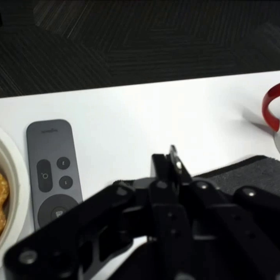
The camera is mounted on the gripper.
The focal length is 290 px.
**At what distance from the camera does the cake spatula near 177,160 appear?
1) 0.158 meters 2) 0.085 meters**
1

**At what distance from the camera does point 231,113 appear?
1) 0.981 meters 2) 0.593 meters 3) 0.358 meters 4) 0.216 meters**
3

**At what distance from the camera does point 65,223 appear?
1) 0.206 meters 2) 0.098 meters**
2

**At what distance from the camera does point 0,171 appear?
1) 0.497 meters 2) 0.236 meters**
2

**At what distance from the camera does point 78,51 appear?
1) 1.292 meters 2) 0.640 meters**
1

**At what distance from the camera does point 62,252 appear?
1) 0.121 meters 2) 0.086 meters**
2

